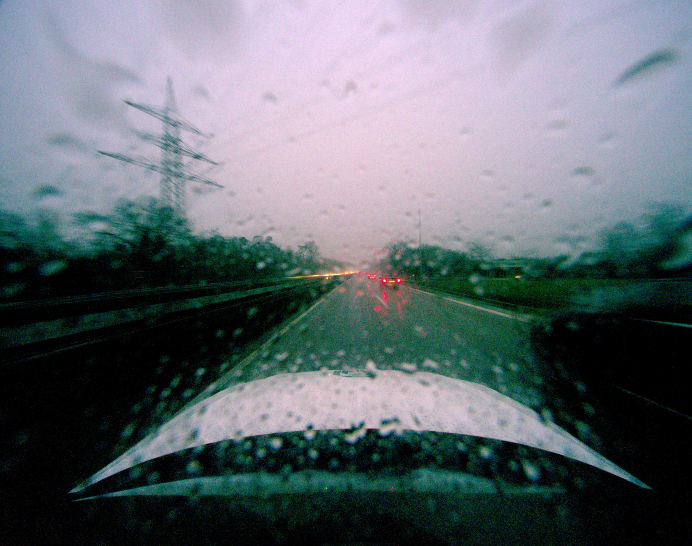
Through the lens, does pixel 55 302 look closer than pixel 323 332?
Yes

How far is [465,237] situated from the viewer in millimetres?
14229

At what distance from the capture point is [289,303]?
1328 centimetres

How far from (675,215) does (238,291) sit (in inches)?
2095

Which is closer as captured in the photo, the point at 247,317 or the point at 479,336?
the point at 479,336

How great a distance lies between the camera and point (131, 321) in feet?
15.4

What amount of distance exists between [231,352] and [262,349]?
57 cm

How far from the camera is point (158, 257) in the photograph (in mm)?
47339

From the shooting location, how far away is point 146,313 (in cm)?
466

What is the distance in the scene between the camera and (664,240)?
110 feet

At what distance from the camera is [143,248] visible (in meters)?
47.9

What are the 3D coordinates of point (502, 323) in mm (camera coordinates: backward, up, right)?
(-7577, -1495, 4426)

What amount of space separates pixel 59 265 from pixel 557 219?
5108cm

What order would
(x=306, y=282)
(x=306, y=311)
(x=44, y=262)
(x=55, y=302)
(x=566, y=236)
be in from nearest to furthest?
(x=55, y=302)
(x=306, y=311)
(x=566, y=236)
(x=306, y=282)
(x=44, y=262)

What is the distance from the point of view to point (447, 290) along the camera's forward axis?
1904cm

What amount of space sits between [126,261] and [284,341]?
44.1 m

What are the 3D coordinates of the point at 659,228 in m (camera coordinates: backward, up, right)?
(-34.88, 5.73, 41.57)

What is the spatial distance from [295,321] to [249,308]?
145 cm

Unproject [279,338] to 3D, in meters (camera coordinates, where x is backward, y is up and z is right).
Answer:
(-6.17, -1.58, -1.69)

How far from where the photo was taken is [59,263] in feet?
107

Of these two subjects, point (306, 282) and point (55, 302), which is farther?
point (306, 282)

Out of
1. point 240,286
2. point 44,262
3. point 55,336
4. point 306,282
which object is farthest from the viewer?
point 44,262

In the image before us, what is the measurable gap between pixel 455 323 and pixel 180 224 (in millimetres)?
54738
